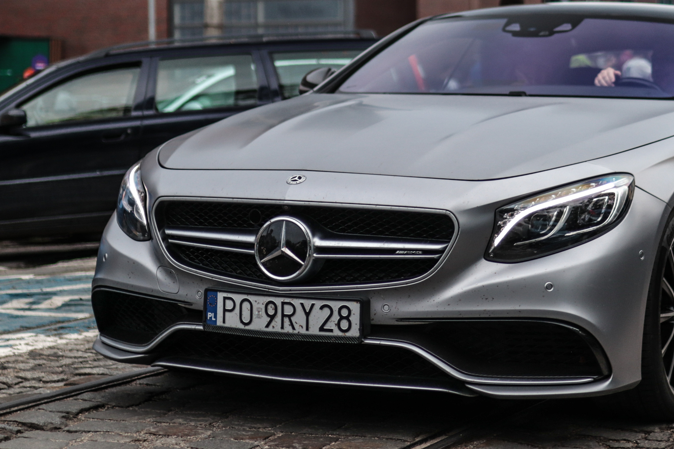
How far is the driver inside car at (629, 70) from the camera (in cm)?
519.1
